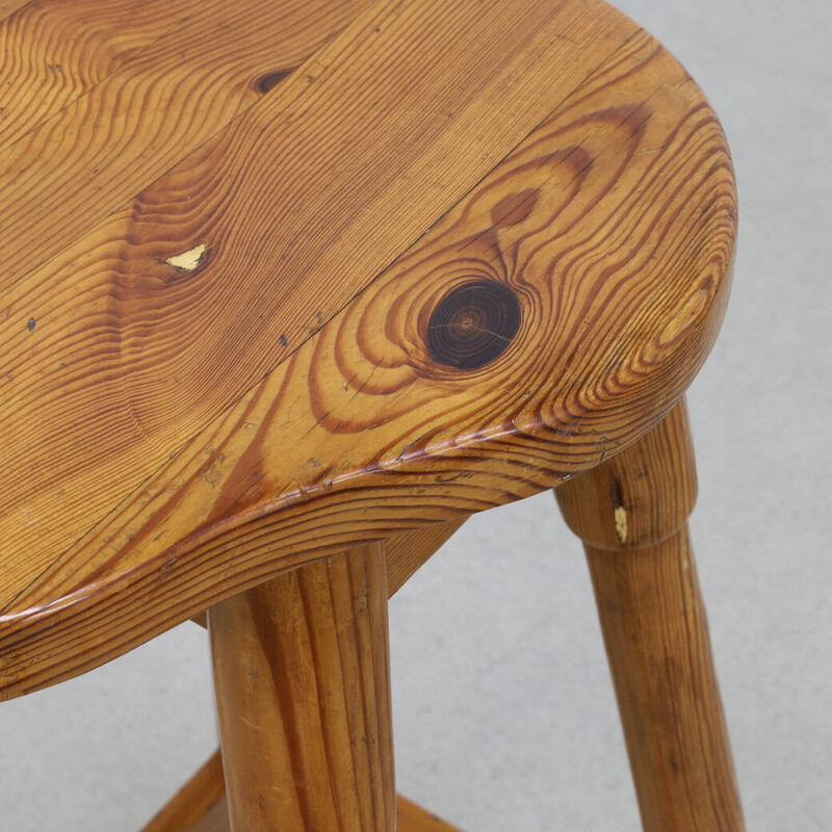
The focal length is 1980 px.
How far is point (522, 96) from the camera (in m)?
0.560
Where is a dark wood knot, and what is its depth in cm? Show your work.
Position in the image: (473, 325)
Edge pixels: (433, 358), (512, 291)
Size in pixels = √((512 − 433)² + (358 − 291)²) = 104 px
Physical size ≈ 2.6 cm
Depth = focal length × physical size / size in pixels = 1980 × 2.6 / 104 = 49.5 cm
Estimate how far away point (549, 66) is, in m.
0.571
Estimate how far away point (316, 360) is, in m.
0.494
